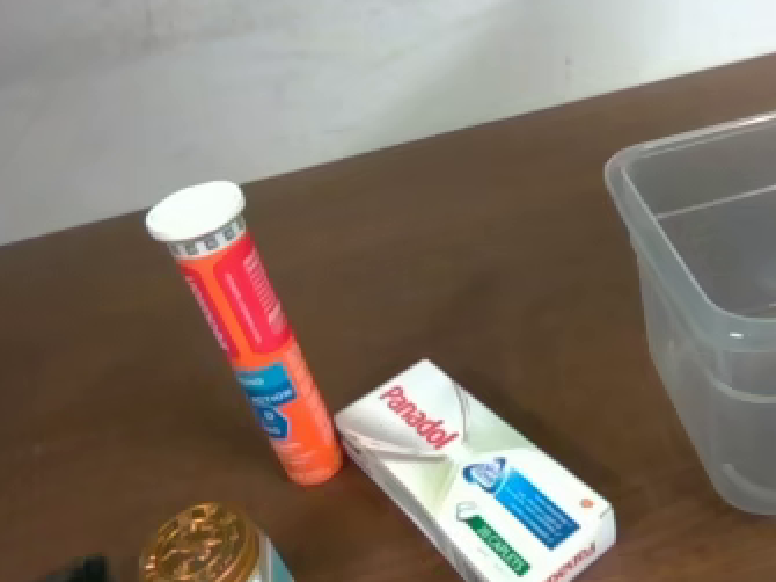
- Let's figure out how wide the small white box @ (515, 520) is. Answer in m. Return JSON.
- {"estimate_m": 0.051}
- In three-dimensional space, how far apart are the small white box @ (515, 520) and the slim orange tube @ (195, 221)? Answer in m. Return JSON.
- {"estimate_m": 0.151}
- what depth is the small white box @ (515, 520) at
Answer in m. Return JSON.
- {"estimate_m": 0.267}
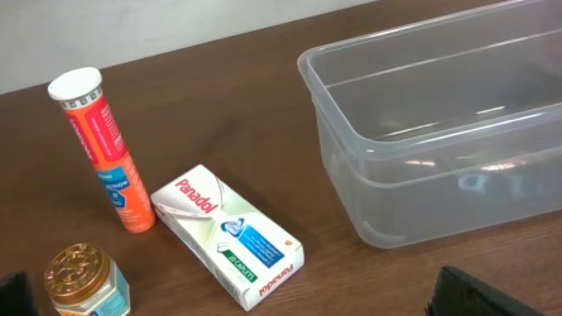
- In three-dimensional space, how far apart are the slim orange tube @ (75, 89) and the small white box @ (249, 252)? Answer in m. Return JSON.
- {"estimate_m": 0.151}
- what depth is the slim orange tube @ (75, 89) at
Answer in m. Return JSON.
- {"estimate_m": 0.255}
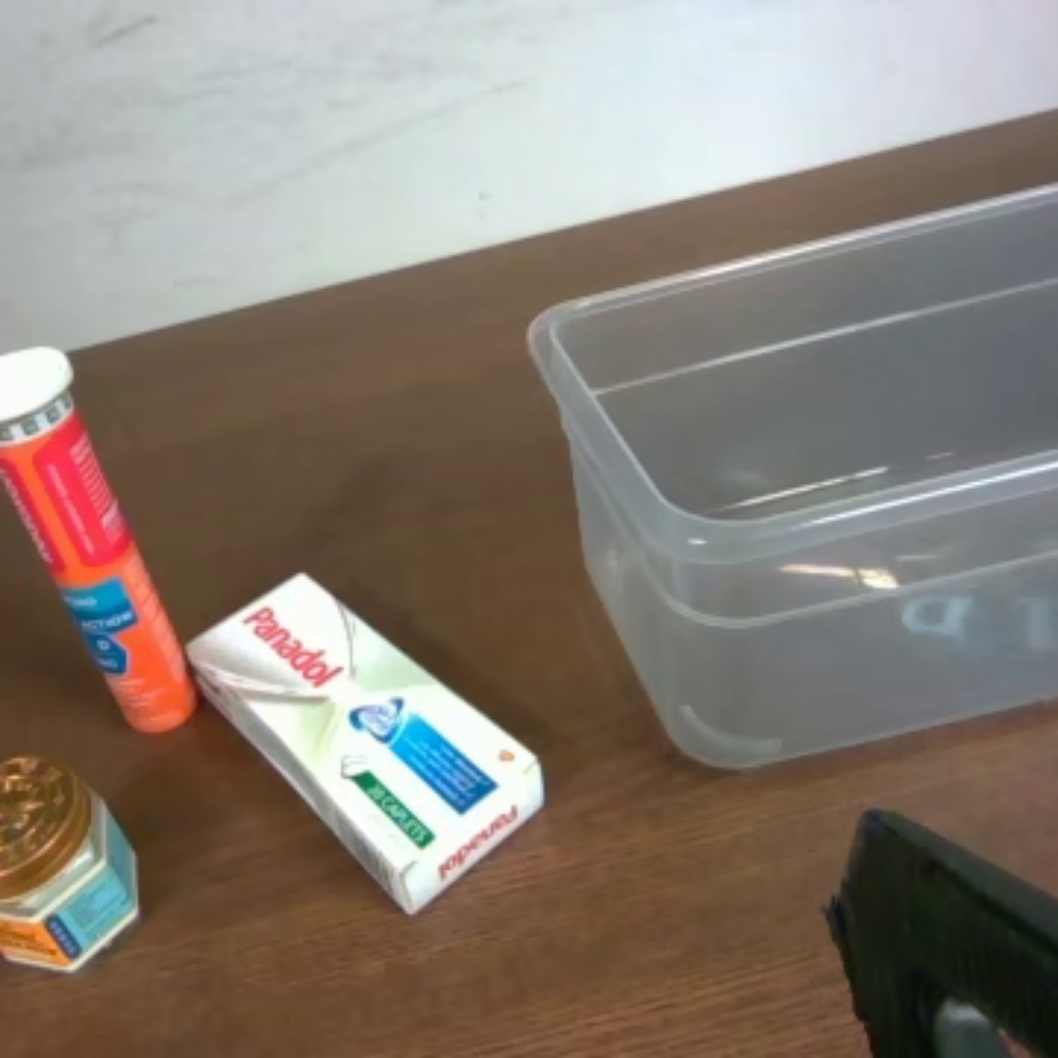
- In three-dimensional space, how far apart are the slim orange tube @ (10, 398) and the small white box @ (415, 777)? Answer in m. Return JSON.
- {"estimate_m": 0.151}
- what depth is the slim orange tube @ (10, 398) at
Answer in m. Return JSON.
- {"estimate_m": 0.255}
